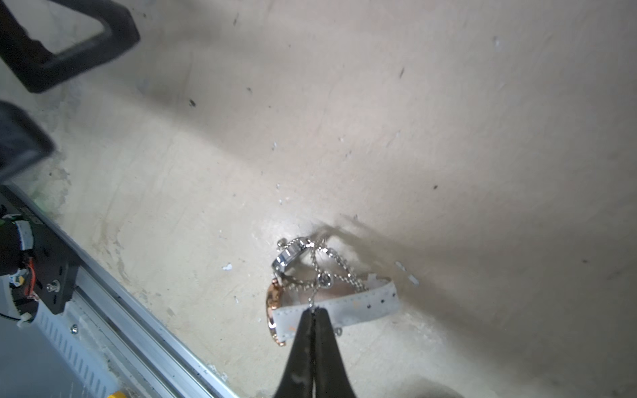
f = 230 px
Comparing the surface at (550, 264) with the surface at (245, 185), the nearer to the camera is the surface at (550, 264).
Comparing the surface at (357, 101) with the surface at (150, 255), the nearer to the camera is the surface at (357, 101).
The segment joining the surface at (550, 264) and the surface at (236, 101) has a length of 20.3 cm.
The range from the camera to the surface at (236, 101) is 16.5 cm.
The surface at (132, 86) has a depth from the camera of 20.4 cm.
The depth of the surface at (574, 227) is 10.6 cm.
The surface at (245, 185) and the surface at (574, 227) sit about 18.2 cm from each other.
